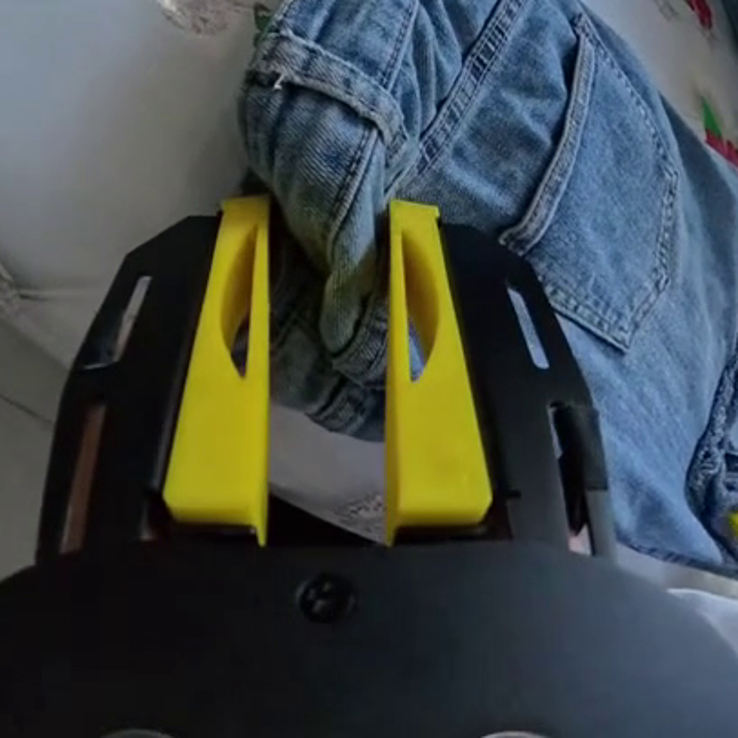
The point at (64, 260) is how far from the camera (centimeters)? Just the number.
14.9
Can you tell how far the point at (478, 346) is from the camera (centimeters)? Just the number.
8.9
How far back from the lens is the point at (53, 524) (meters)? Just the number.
0.065
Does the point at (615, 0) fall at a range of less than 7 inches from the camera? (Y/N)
N
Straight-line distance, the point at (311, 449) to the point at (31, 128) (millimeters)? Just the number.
160
